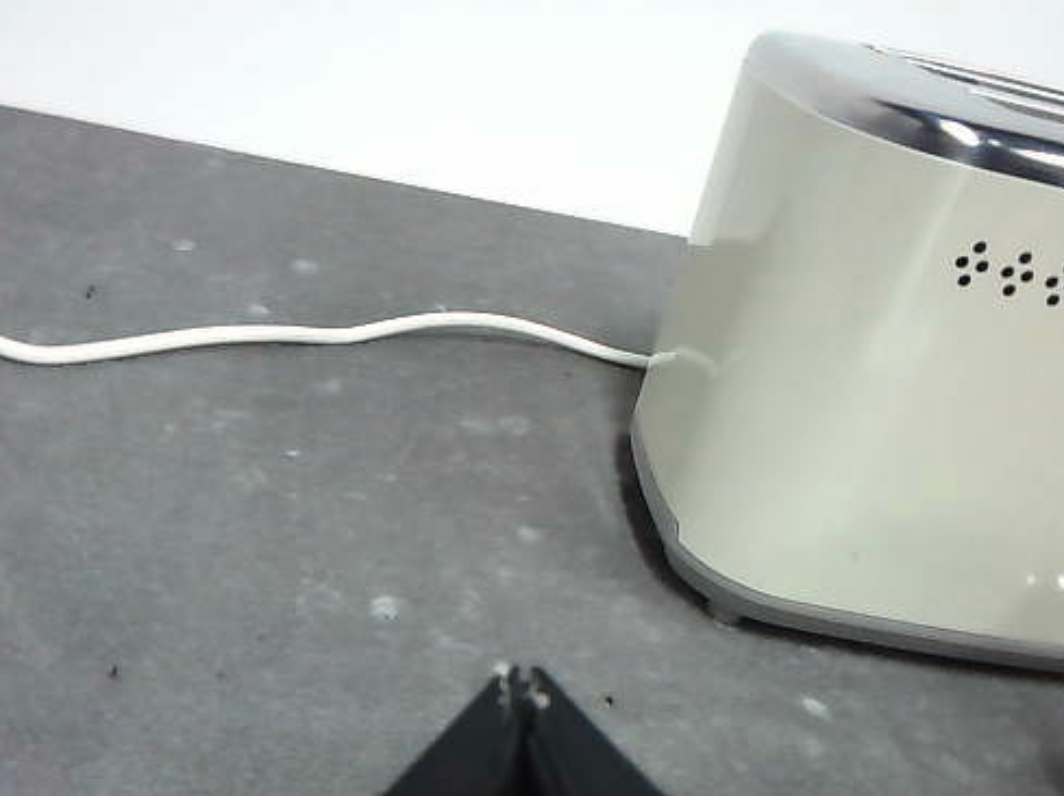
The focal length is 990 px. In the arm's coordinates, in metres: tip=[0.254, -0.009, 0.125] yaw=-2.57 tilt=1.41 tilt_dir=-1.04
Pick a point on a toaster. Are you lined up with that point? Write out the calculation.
Toaster: pixel (897, 394)
Spot straight below the gripper: below the picture
Gap right in the picture ≈ 0.117 m
Gap up in the picture ≈ 0.173 m
Picture right, in the arm's axes = (cos(yaw), sin(yaw)) = (cos(-2.57), sin(-2.57)) = (-0.841, -0.541)
Picture up, in the arm's axes = (-sin(yaw), cos(yaw)) = (0.541, -0.841)
Move = gap right * picture right + gap up * picture up = 0.117 * (-0.841, -0.541) + 0.173 * (0.541, -0.841) = (-0.005, -0.209) m
Target = tip + move = (0.254, -0.009) + (-0.005, -0.209) = (0.249, -0.218) m
Distance to move = sqrt((-0.005)^2 + (-0.209)^2) = 0.209 m
Lined up (within 0.02 m)? 0.209 >= 0.02, so no
